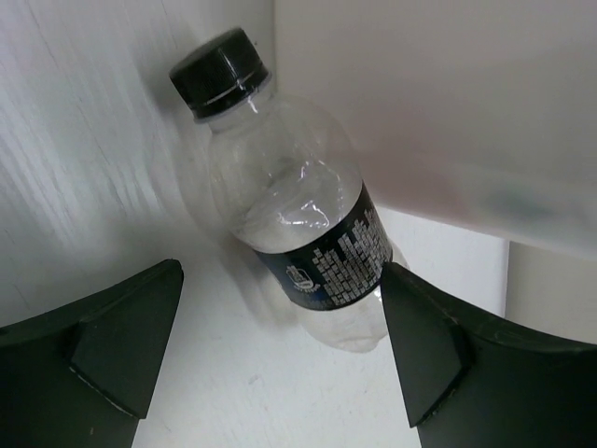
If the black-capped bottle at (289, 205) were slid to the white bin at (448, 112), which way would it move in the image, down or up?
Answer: up
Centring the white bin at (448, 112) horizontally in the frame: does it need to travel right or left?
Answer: left
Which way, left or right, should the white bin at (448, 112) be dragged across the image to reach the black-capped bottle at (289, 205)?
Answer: left
